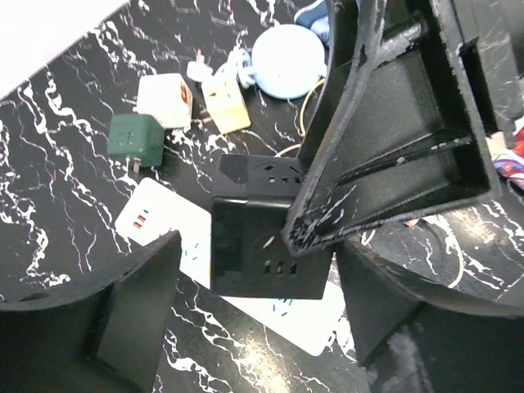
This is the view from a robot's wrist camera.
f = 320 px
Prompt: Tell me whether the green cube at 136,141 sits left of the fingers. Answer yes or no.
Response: yes

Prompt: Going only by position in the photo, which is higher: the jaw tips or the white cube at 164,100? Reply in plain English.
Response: The white cube at 164,100 is higher in the photo.

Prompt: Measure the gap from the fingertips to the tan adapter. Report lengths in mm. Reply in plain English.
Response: The gap from the gripper tips to the tan adapter is around 287 millimetres.

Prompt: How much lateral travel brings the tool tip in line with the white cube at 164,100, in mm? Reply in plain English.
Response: The side offset from the fingertips to the white cube at 164,100 works out to 131 millimetres left.

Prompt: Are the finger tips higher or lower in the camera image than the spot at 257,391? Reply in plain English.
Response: The finger tips are higher in the camera image.

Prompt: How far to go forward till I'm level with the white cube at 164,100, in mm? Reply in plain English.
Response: Along the tool axis, the white cube at 164,100 sits beyond the tool tip by 290 millimetres.

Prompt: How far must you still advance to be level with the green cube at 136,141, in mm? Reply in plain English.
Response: Along the tool axis, the green cube at 136,141 sits beyond the tool tip by 240 millimetres.

